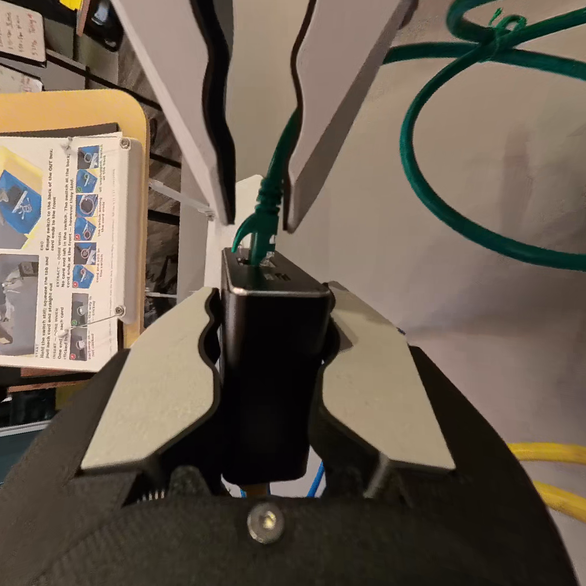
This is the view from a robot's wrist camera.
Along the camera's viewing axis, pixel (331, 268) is 13 inches out.
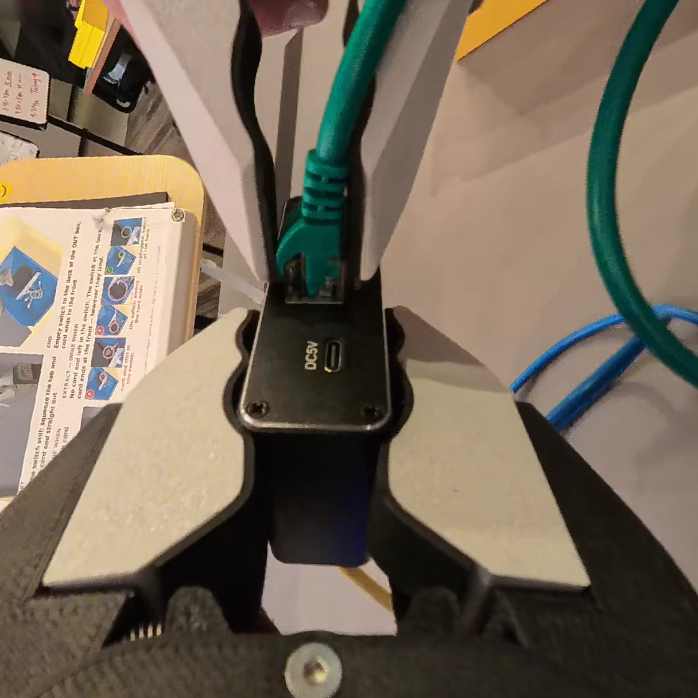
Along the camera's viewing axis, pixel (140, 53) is 87 inches out.
